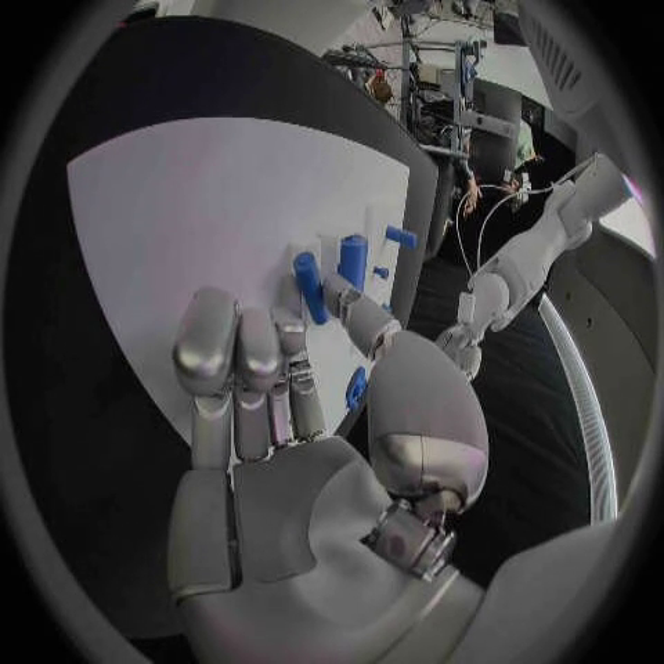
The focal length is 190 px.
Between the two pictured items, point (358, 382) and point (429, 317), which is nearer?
point (358, 382)

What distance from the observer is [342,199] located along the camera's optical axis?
15.7 cm

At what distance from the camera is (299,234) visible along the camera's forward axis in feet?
0.438

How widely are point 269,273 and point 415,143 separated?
0.342m

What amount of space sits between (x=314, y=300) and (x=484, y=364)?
1.497 metres

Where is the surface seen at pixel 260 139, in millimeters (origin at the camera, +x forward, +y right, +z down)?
(82, -38, -89)

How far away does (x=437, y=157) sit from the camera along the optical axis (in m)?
0.915

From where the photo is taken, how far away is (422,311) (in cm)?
147.0

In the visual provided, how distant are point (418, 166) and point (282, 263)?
367 millimetres

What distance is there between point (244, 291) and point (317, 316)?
0.065m

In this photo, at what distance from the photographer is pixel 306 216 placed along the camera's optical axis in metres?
0.132

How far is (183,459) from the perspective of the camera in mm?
108

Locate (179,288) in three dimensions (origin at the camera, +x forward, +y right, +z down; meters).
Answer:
(0.078, -0.077, -0.018)

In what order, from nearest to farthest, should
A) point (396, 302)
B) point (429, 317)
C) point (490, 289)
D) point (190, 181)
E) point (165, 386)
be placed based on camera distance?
point (190, 181)
point (165, 386)
point (490, 289)
point (396, 302)
point (429, 317)

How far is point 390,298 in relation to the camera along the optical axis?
399 mm

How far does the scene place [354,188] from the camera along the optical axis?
6.52 inches

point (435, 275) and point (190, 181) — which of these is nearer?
point (190, 181)

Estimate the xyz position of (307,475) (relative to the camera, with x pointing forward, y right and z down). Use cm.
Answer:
(6.6, -0.8, 4.6)

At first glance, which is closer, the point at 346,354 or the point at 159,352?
the point at 159,352

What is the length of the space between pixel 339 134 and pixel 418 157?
279 millimetres

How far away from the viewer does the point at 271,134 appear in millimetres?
86

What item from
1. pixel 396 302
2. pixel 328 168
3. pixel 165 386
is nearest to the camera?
pixel 165 386

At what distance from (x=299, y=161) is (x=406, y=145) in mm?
237
